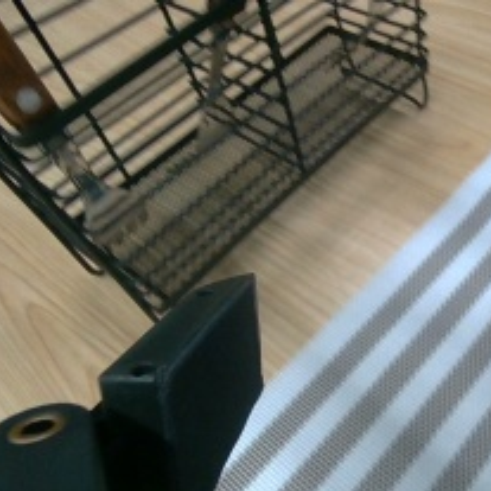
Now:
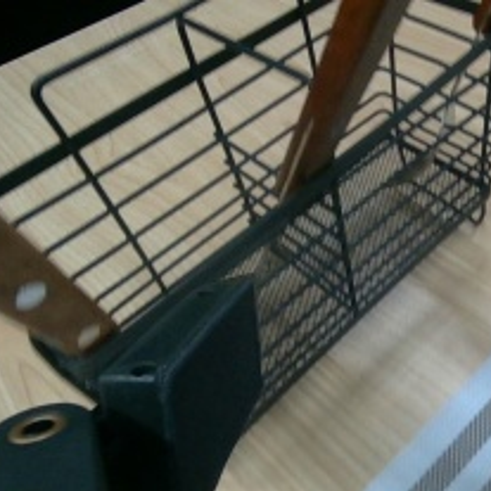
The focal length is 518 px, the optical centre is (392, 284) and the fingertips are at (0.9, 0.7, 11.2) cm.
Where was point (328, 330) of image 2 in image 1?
[270, 197]
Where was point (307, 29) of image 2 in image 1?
out of view
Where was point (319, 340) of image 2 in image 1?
[261, 205]
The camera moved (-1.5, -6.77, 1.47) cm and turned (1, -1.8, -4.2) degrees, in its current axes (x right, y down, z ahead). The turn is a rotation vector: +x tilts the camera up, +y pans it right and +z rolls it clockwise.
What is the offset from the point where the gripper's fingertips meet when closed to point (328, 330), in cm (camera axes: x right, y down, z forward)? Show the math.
In image 1: (270, 197)
Lens distortion: small
Corrected for the turn = (270, 197) rotated by (-1, 1.8, 4.2) degrees = (294, 199)
Parallax in y = 199 - 330 = -131 px
Pixels from centre = 199 - 284 = -85 px
Depth = (focal length * move down - pixels from centre * move ahead) / parallax = (518 * (-6.77) - (-85) * 1.47) / (-131) = (-3506.86 - (-124.95)) / (-131) = -3381.91 / (-131) = 25.8 cm
Right of the camera = (x - centre x) * depth / focal length = (328 - 392) * 25.8 / 518 = -3.2 cm
Down from the camera = (y - centre y) * depth / focal length = (330 - 284) * 25.8 / 518 = 2.3 cm
From the fingertips = (right, down, depth) - fingertips = (-3.2, 2.3, 25.8) - (0.9, 0.7, 11.2) = (-4.1, 1.6, 14.6) cm
Between the fingers? no
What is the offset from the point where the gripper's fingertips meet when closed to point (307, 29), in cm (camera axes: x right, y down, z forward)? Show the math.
In image 1: out of view, so can't triangulate
Depth: about 22.9 cm
Right of the camera = (x - centre x) * depth / focal length = (307 - 392) * 22.9 / 518 = -3.8 cm
Down from the camera = (y - centre y) * depth / focal length = (29 - 284) * 22.9 / 518 = -11.3 cm
From the fingertips = (right, down, depth) - fingertips = (-3.8, -11.3, 22.9) - (0.9, 0.7, 11.2) = (-4.7, -12.0, 11.7) cm
Between the fingers? no
